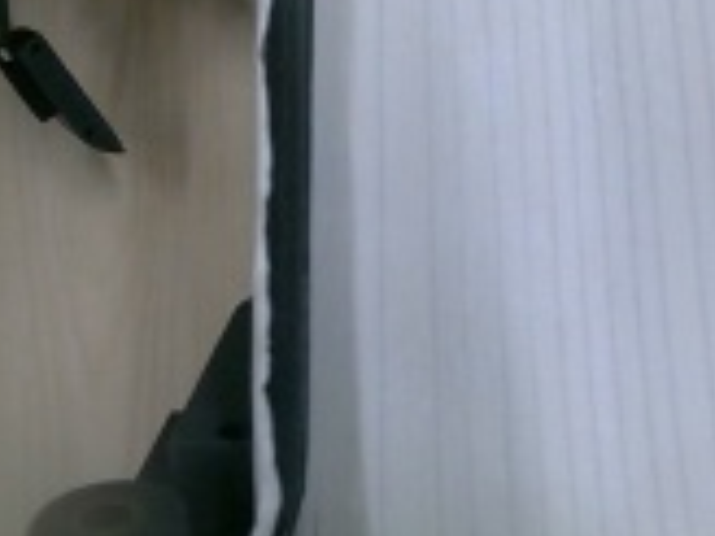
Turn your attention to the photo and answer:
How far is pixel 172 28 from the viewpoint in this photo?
31.8cm

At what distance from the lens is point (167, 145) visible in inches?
11.93

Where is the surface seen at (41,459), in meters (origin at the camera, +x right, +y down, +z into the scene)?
(-0.088, 0.054, 0.270)

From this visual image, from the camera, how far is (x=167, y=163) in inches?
11.85

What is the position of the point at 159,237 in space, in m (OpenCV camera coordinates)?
(-0.060, -0.009, 0.292)

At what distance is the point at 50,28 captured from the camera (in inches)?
12.57

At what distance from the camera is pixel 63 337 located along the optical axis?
0.282 metres

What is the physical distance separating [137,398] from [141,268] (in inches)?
1.58

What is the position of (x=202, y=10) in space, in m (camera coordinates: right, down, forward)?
(-0.051, -0.085, 0.320)

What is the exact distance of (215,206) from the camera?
0.295m

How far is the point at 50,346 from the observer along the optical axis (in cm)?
28.1

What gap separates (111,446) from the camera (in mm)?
270

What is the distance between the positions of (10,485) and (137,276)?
6.9cm

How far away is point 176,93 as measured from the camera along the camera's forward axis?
31.0 cm
